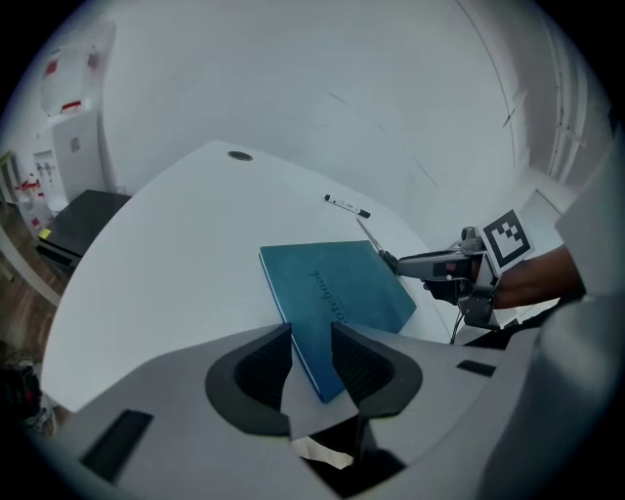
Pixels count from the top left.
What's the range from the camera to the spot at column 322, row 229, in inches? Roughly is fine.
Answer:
around 10 inches
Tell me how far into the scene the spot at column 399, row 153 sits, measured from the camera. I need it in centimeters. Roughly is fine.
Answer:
around 67 centimeters
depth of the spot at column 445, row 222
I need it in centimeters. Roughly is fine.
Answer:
around 119 centimeters
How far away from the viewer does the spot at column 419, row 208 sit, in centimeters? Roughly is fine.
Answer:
around 100 centimeters
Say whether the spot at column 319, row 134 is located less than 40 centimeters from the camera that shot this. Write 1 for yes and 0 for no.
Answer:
0
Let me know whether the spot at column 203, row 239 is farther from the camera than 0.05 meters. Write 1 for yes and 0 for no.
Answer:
1
